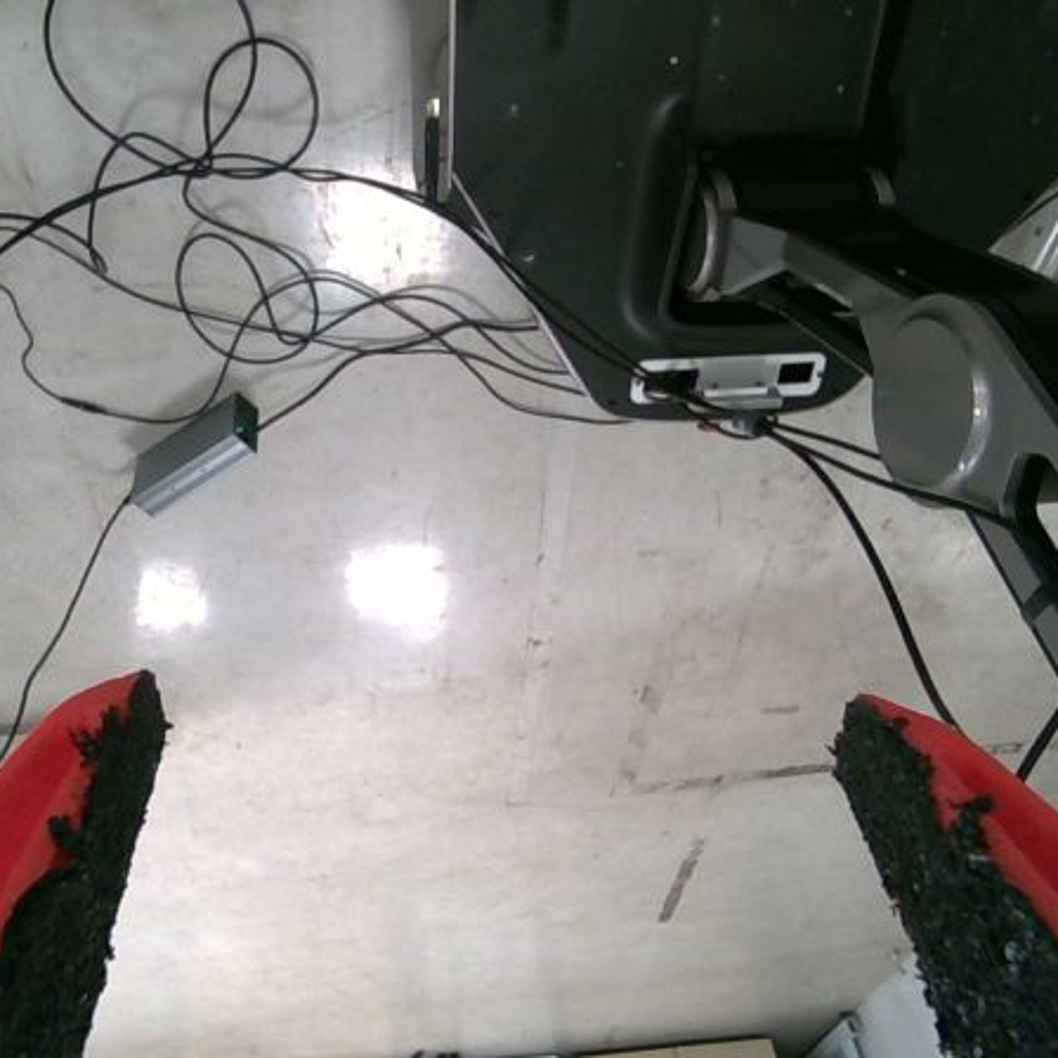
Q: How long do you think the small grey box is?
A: Around 0.23 meters
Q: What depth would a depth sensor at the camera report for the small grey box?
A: Around 1.32 meters
